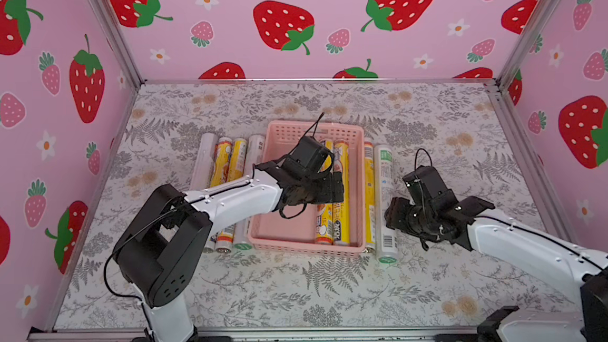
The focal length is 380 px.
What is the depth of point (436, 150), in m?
1.074
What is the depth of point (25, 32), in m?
0.772
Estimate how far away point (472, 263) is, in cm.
87.4
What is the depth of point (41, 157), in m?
0.821
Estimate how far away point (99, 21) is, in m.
1.048
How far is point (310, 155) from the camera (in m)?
0.717
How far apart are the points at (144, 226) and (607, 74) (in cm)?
97.7
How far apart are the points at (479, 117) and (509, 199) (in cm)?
27.0
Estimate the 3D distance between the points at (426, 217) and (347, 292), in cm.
26.4
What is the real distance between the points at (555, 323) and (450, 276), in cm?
31.2
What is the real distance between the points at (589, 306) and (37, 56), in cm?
102.0
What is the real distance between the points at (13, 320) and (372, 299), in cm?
72.0
